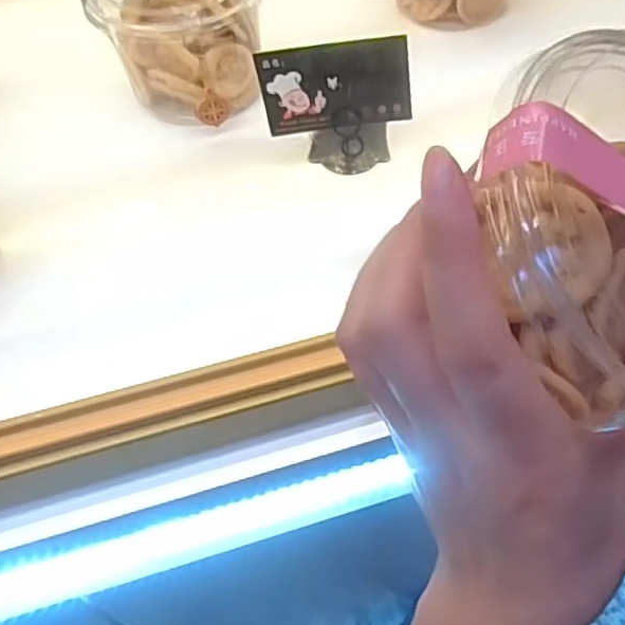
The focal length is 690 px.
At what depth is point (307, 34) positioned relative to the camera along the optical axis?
0.572 meters

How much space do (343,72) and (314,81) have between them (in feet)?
0.059

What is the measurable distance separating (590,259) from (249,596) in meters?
0.804

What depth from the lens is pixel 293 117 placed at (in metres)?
0.425

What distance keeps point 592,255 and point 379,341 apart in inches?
2.45

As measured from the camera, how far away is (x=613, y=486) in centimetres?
20.3

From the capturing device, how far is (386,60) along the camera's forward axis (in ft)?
1.292

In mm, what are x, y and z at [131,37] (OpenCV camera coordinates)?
(-116, -179, 458)

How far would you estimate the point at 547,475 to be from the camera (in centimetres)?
18.2

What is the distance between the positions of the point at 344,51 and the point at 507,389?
28.2cm

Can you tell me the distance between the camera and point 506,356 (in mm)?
166

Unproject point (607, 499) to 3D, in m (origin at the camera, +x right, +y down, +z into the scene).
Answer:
(0.090, 0.057, 0.202)

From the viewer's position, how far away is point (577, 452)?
0.183 metres

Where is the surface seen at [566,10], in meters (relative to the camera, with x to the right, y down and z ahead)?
(0.225, -0.267, 0.592)

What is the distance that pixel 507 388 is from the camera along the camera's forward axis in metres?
0.170

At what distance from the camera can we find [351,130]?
1.409 ft
